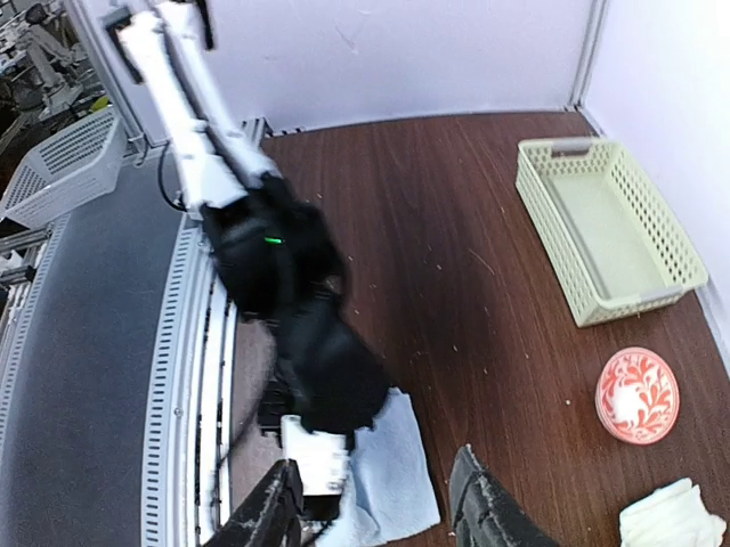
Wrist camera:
Depth of the spot at pixel (453, 326) from the viewer? Reply in plain English. From the lens, the spot at pixel (453, 326) is about 48.2 cm away.
what depth is the spot at pixel (300, 242) at
Reply in plain English. In this image, the depth of the spot at pixel (300, 242) is roughly 24.8 cm.
How much larger is the depth of the spot at pixel (94, 419) than that of the spot at pixel (324, 269)? Reply in plain English. In this image, the spot at pixel (94, 419) is behind the spot at pixel (324, 269) by roughly 16.4 cm.
How far off is the spot at pixel (346, 101) from the spot at pixel (322, 15)? Reply in plain English. Measured in 3D, the distance from the spot at pixel (322, 15) to the spot at pixel (346, 101) is 20.5 cm.
How much more distant than the spot at pixel (665, 138) is the spot at pixel (346, 101)? Reply in plain English. Relative to the camera, the spot at pixel (346, 101) is deeper than the spot at pixel (665, 138) by 25.4 cm.
Find the real distance, not the image one, between the spot at pixel (665, 138) and the spot at pixel (324, 269). Reply in plain English. A straight line from the spot at pixel (665, 138) to the spot at pixel (324, 269) would be 65.2 cm long.
the depth at the spot at pixel (322, 15)? Reply in plain English. The distance from the camera to the spot at pixel (322, 15) is 60.4 cm.
